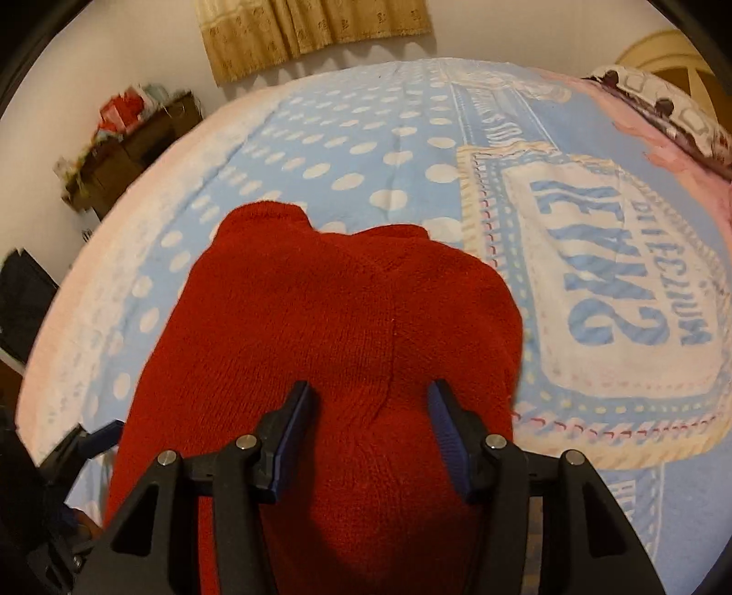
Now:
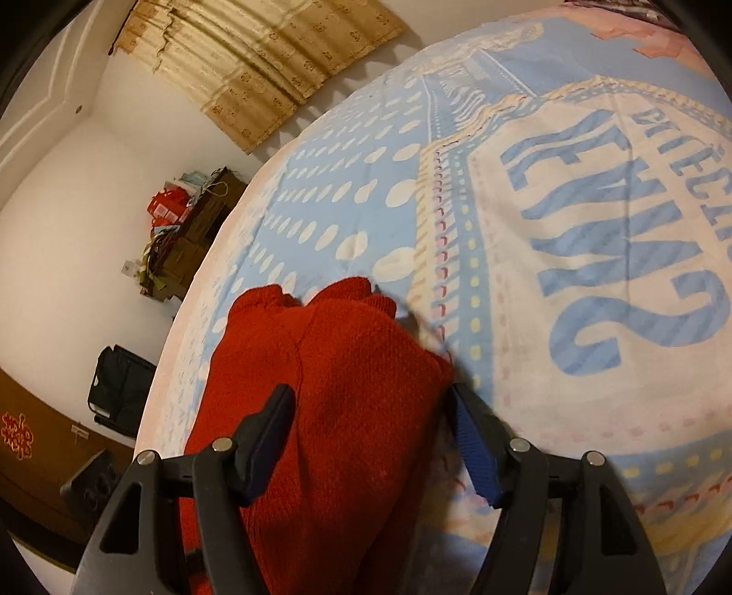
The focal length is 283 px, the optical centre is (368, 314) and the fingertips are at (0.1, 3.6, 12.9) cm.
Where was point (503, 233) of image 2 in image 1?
[538, 239]
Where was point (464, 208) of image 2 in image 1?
[506, 208]
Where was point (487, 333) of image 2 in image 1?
[531, 303]
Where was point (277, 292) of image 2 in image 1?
[302, 214]
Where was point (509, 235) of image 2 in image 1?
[544, 242]
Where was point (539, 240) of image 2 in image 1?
[561, 254]
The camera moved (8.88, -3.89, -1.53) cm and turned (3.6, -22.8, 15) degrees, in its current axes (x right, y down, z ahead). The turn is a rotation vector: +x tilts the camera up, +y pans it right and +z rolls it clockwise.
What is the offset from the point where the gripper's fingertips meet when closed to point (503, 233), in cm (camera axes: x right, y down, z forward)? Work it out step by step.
In image 1: (538, 239)
Lens distortion: too large to triangulate
Depth by eye: about 13.4 cm
Right of the camera: about 7.1 cm
Down from the camera: about -4.3 cm
From the fingertips = (right, down, depth) - fingertips = (7.1, -4.3, 13.4) - (0.1, 3.6, 12.9) = (7.0, -7.9, 0.5) cm
Between the fingers? no
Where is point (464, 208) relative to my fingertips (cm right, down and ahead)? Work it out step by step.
In image 1: (506, 208)
Lens distortion: too large to triangulate
Depth by eye: about 16.0 cm
Right of the camera: about 5.9 cm
Down from the camera: about -6.6 cm
From the fingertips = (right, down, depth) - fingertips = (5.9, -6.6, 16.0) - (0.1, 3.6, 12.9) = (5.8, -10.2, 3.1) cm
Between the fingers? no
